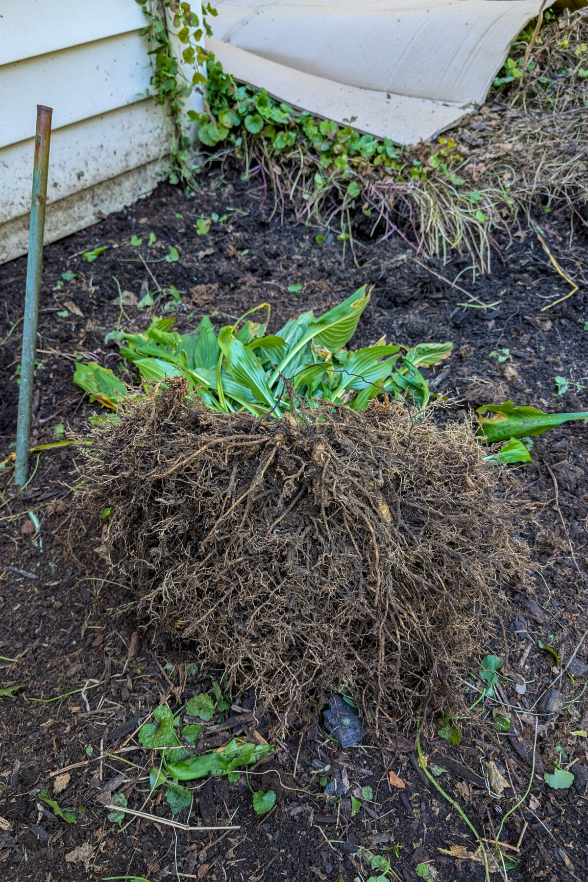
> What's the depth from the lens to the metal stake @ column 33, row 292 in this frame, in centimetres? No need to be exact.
87
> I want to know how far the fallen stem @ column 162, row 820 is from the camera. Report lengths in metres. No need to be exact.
0.69
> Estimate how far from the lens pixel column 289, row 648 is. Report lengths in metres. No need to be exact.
0.72
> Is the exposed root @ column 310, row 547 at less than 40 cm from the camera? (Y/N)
N
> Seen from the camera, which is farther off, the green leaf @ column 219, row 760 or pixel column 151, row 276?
pixel column 151, row 276
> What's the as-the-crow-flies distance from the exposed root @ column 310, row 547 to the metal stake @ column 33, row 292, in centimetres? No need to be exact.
48
